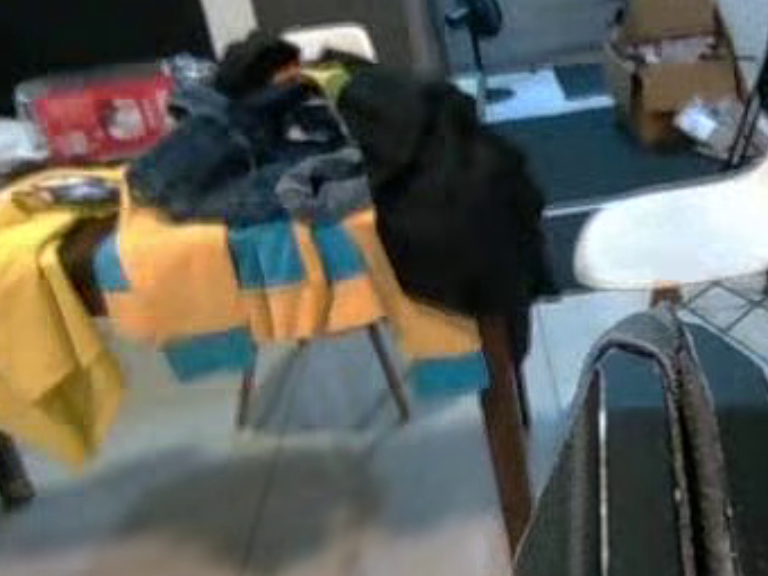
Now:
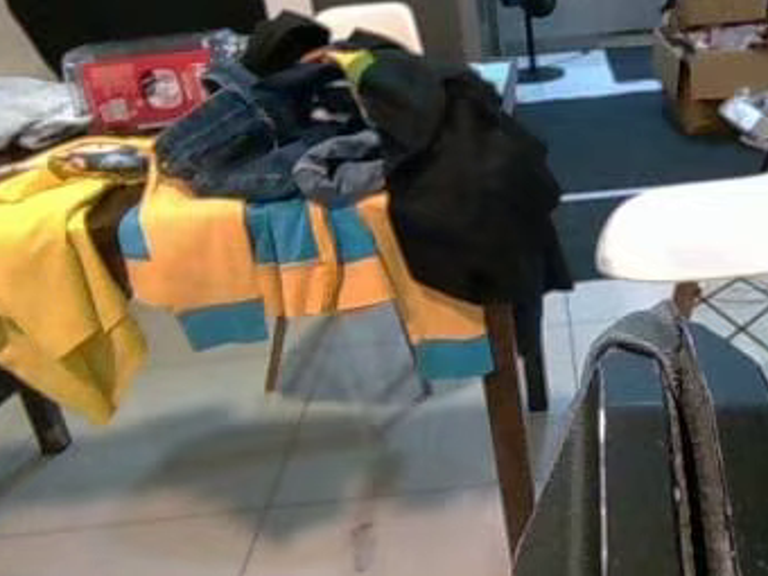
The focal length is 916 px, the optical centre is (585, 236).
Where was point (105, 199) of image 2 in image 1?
[75, 232]
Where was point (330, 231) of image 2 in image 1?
[317, 251]
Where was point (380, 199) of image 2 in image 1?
[367, 216]
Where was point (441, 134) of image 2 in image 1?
[424, 147]
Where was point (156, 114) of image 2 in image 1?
[118, 144]
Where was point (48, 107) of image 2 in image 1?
[1, 143]
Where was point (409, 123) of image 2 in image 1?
[392, 137]
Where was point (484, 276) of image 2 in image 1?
[478, 287]
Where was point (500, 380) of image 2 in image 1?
[496, 393]
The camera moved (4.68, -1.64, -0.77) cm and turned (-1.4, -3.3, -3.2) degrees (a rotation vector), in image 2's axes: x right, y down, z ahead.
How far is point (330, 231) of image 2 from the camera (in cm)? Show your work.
Match in image 1: (317, 251)
Lens distortion: small
Without the rotation = (317, 251) rotated by (1.4, 3.3, 3.2) degrees = (374, 215)
Disparity in x = 374 - 330 = 44 px
Pixels from centre = 374 - 585 = -211 px
Depth = (focal length × move right - pixels from centre × move ahead) / disparity = (916 × 4.68 - (-211) × (-0.77)) / 44 = (4286.88 - 162.47) / 44 = 4124.41 / 44 = 93.7 cm
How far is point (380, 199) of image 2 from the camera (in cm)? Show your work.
Match in image 1: (367, 216)
Lens distortion: small
Without the rotation = (367, 216) rotated by (1.4, 3.3, 3.2) degrees = (424, 183)
Disparity in x = 424 - 380 = 44 px
Pixels from centre = 424 - 585 = -161 px
Depth = (focal length × move right - pixels from centre × move ahead) / disparity = (916 × 4.68 - (-161) × (-0.77)) / 44 = (4286.88 - 123.97) / 44 = 4162.91 / 44 = 94.6 cm
